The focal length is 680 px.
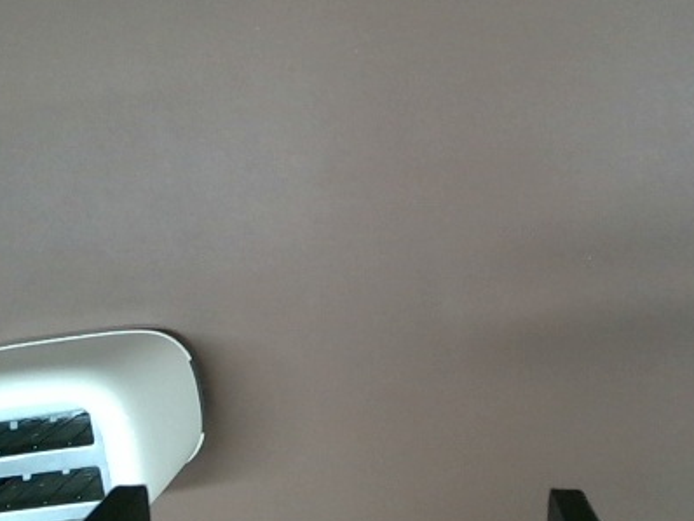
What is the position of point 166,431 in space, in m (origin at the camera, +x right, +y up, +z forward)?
(-0.144, -0.137, 0.548)

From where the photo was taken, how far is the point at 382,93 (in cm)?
61.4

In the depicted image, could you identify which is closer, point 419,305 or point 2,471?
point 2,471

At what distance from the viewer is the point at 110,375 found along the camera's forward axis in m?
0.509

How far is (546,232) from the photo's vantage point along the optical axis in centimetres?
61.3

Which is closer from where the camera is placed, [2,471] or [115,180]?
[2,471]

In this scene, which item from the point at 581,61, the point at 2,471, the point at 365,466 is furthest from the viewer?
the point at 365,466

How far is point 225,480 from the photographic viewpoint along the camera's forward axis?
64.9 cm

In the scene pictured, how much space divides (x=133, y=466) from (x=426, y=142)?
1.189 ft

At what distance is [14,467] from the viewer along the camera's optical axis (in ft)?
1.726

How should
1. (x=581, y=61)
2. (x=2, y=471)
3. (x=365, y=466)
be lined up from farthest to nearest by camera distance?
(x=365, y=466), (x=581, y=61), (x=2, y=471)

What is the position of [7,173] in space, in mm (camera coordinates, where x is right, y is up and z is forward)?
(-311, 80, 641)

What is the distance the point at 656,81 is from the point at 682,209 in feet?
0.394

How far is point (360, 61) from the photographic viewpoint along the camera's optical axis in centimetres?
61.3

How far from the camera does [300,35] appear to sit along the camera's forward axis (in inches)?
24.22

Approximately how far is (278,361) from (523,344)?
23.1 cm

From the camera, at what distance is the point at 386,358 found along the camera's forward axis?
0.631 m

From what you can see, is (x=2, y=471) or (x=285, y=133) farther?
(x=285, y=133)

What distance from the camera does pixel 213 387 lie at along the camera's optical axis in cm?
64.3

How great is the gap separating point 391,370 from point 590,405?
0.626ft

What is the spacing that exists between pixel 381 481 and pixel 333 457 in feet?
0.167

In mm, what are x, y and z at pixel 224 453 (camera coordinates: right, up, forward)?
(-116, -184, 647)

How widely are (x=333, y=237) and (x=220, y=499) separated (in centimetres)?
27.4
